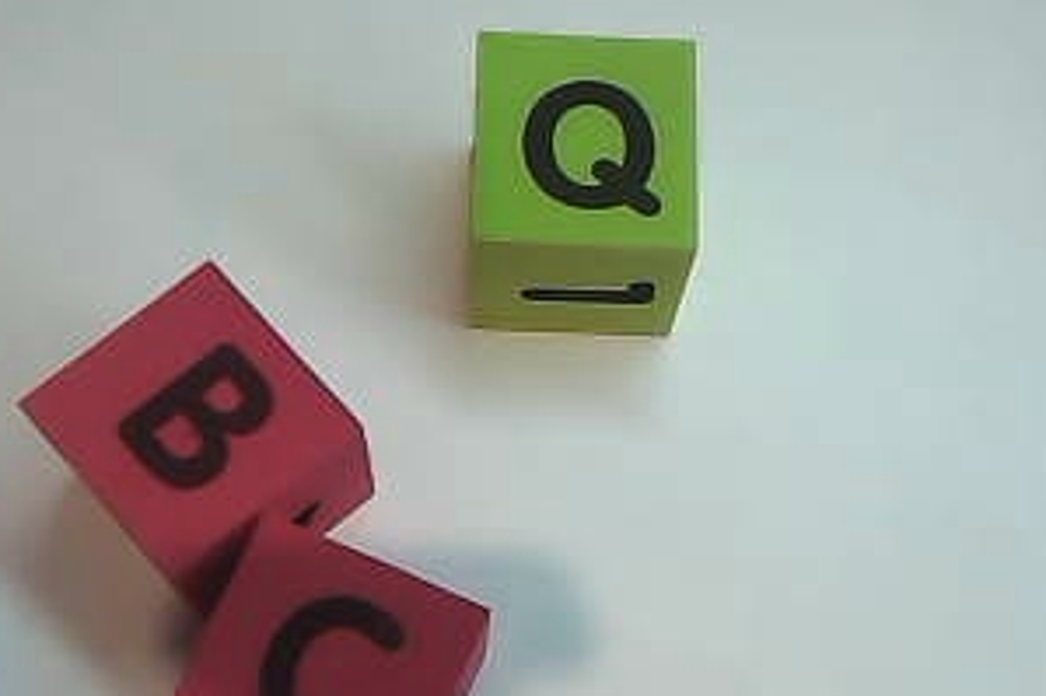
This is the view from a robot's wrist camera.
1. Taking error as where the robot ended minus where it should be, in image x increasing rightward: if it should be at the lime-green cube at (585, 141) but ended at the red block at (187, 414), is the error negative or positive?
negative
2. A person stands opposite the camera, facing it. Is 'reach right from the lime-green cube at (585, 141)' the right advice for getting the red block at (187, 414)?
yes
